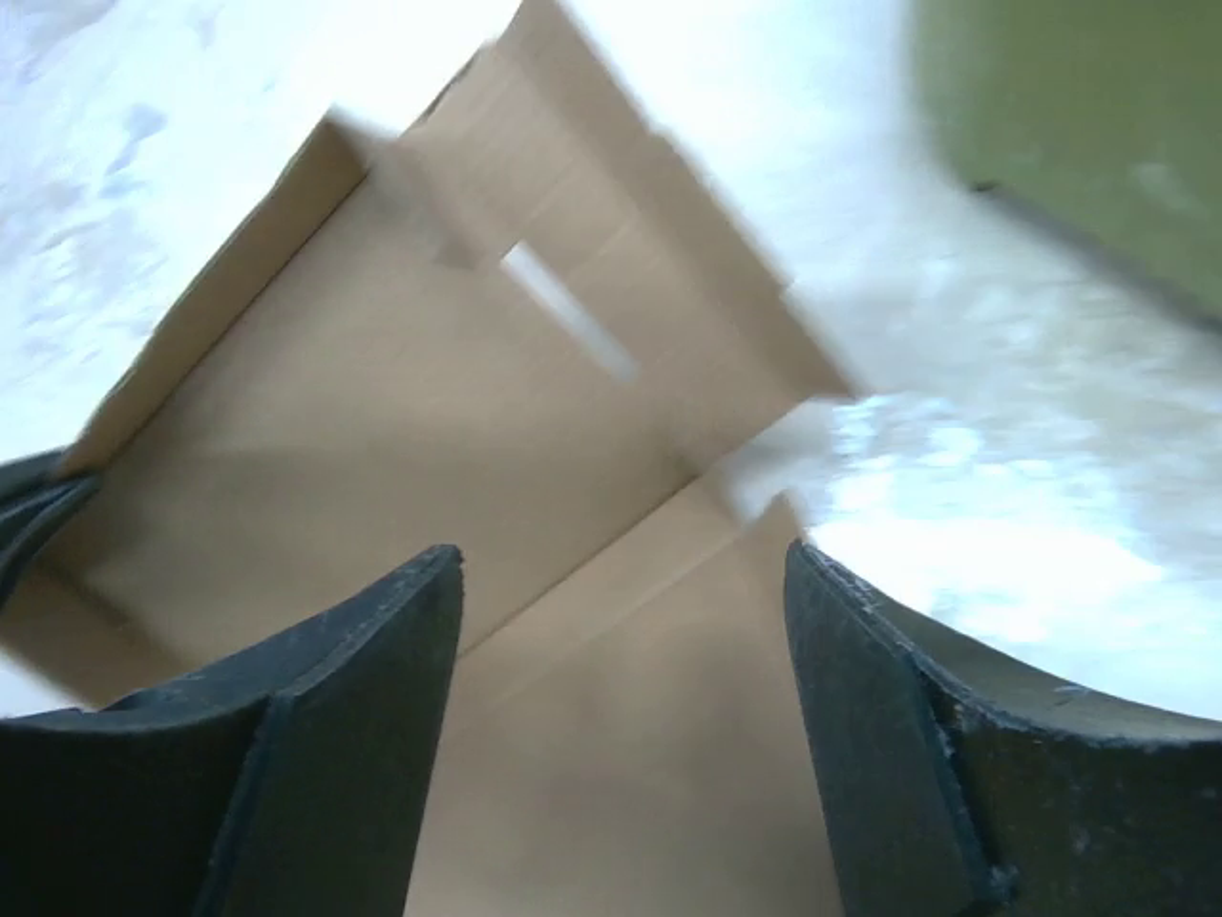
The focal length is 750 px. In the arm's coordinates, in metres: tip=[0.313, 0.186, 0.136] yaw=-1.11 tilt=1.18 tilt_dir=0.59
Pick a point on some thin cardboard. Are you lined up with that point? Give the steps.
Thin cardboard: pixel (354, 396)
Where the gripper would land if lowered vertically: (726, 614)
Error right in the picture ≈ -0.095 m
Error up in the picture ≈ 0.059 m
Picture right, in the arm's axes = (cos(yaw), sin(yaw)) = (cos(-1.11), sin(-1.11)) = (0.445, -0.896)
Picture up, in the arm's axes = (-sin(yaw), cos(yaw)) = (0.896, 0.445)
Move = error right × picture right + error up × picture up = -0.095 × (0.445, -0.896) + 0.059 × (0.896, 0.445) = (0.011, 0.111) m
Goal = tip + move = (0.313, 0.186) + (0.011, 0.111) = (0.324, 0.297) m
Distance to move = √(0.011² + 0.111²) = 0.112 m
Lined up (within 0.02 m)? 0.112 ≥ 0.02, so no
